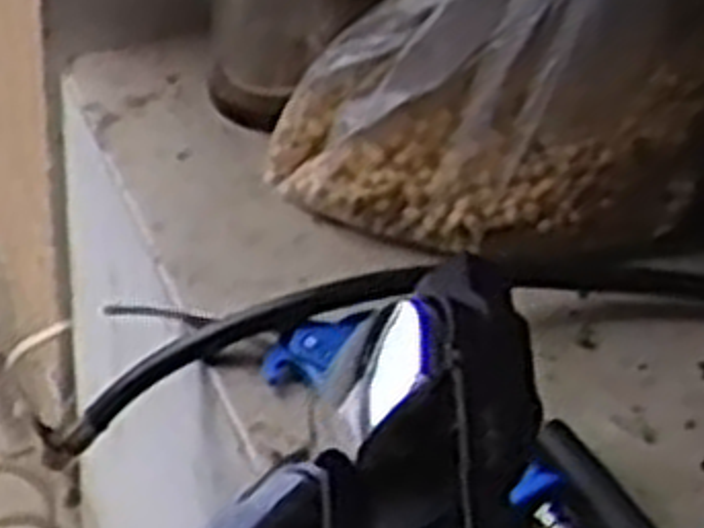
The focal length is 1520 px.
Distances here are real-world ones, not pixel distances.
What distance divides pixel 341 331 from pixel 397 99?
110mm

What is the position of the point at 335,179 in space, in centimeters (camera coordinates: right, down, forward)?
(-0.8, -3.8, 69.4)

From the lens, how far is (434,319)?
1.357 ft

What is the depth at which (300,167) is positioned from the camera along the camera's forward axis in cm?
70.1

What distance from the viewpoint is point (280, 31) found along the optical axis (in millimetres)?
724

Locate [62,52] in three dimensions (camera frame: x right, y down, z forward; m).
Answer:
(-0.150, -0.110, 0.775)

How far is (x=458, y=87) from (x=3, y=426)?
0.53 meters

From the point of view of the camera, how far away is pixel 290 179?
0.70 meters

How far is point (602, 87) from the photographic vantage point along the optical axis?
0.69m

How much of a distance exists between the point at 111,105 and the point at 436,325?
36.4 centimetres

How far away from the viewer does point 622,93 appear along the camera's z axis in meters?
0.69

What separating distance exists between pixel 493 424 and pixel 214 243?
0.30 m

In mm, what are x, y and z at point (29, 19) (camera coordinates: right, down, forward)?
(-169, -129, 786)

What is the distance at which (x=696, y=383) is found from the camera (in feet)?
2.15

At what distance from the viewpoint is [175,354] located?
2.120ft

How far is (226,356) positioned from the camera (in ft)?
2.13
